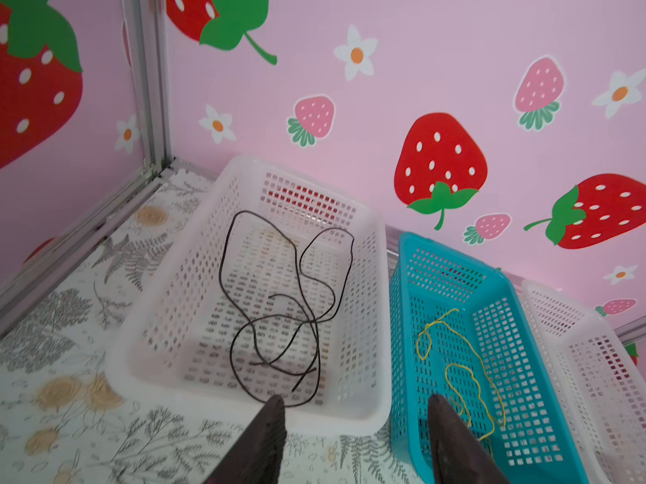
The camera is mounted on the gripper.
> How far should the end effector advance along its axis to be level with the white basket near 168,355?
The approach depth from the fingertips to the white basket near 168,355 is about 6 in.
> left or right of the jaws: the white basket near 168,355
With respect to the fingers, the white basket near 168,355 is located on the left.
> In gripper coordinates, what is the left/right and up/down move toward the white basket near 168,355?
To line the gripper up with the white basket near 168,355 in its own frame, it should move 8 in left and 5 in down.
